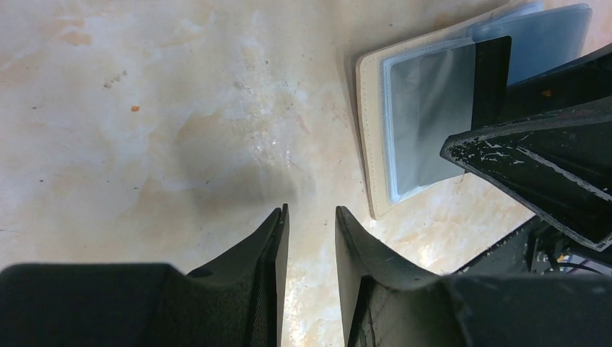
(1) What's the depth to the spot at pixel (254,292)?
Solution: 6.3 cm.
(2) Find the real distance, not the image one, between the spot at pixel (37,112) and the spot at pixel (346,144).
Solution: 13.1 cm.
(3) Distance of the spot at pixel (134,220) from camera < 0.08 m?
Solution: No.
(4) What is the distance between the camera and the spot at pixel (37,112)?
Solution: 10.0 cm.
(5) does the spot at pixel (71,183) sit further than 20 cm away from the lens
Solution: No.
